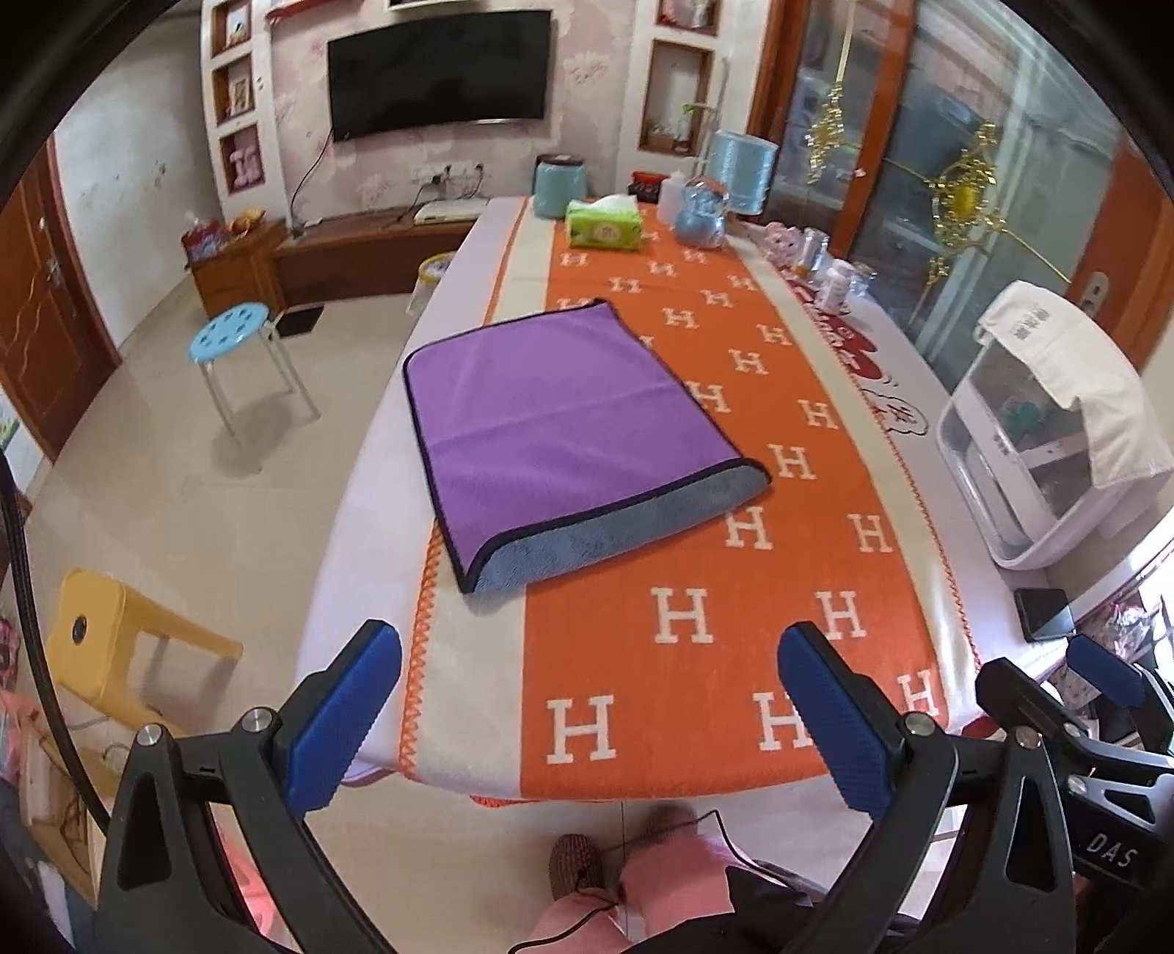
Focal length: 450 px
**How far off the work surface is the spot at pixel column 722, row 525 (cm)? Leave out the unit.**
0.0

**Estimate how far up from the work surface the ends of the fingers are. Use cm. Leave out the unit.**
19.3

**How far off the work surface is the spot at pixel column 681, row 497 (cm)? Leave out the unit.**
1.7

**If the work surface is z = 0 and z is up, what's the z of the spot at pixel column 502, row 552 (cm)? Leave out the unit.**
2.7

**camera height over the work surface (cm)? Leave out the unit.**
31.8

